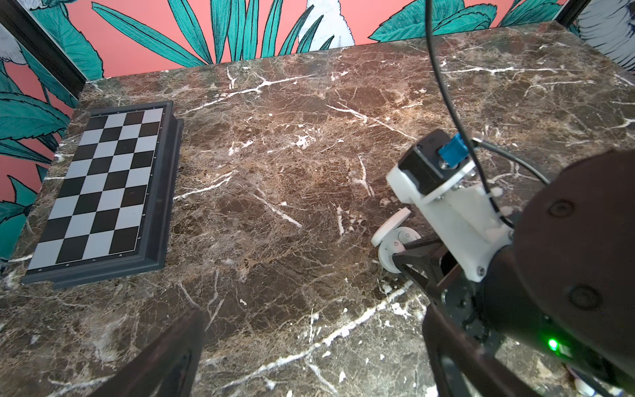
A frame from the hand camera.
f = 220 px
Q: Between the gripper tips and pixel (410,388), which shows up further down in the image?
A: Pixel (410,388)
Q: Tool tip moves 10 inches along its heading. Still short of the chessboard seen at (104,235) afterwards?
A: No
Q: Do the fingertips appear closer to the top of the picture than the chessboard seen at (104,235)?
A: No
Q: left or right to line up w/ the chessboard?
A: Left
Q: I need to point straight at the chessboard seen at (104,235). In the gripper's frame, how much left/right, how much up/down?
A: Left by 9.3 inches; down by 2.8 inches
